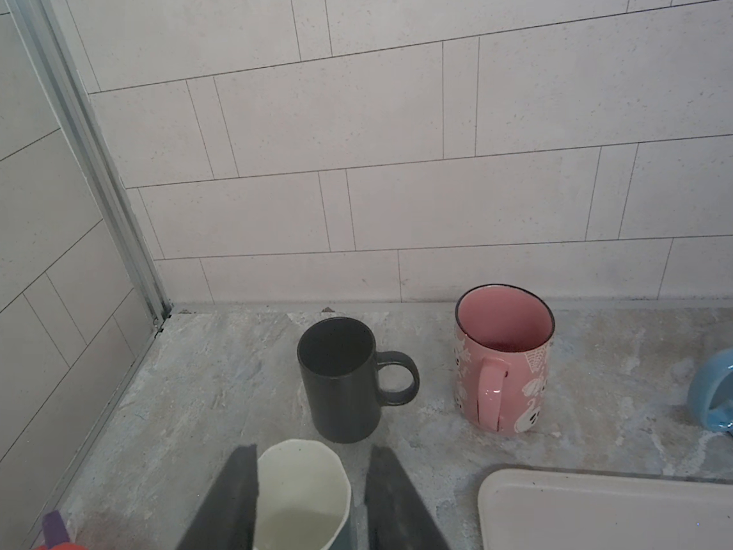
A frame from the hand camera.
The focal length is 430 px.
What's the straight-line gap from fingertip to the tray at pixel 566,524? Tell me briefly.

Close to 38.6 cm.

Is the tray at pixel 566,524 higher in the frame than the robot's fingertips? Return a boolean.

False.

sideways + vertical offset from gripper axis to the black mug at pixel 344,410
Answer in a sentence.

It's 3.2 cm to the right and 26.6 cm down.

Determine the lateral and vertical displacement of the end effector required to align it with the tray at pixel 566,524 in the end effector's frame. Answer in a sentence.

The in-plane displacement from the gripper axis to the tray at pixel 566,524 amounts to 21.2 cm to the right and 28.7 cm down.

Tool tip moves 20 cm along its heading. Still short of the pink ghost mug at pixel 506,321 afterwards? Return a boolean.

true

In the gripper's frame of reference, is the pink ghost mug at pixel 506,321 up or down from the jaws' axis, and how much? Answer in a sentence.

Move 20.5 cm down.

